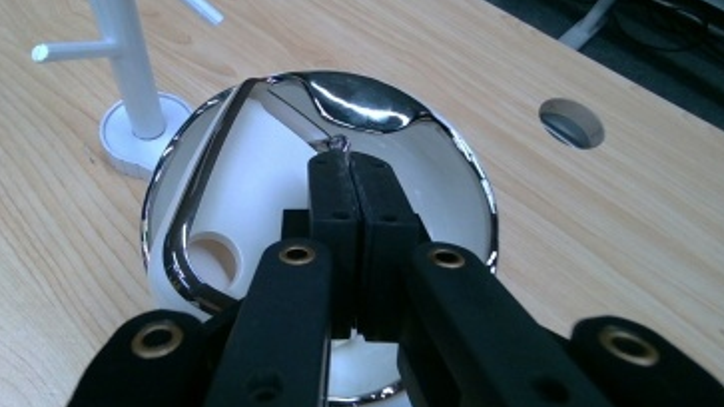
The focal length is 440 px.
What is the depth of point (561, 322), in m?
0.240
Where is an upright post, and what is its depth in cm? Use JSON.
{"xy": [124, 44], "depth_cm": 20.5}
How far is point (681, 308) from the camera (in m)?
0.252
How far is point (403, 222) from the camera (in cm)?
7.8
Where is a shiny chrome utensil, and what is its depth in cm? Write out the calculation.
Location: (358, 104)
Edges: (310, 93), (428, 116)
Size in pixels = sqrt((428 - 310)**2 + (116 - 93)**2) = 120 px
Actual size ~ 4.3 cm
Distance from the camera = focal length * actual size / size in pixels = 440 * 4.3 / 120 = 15.8 cm
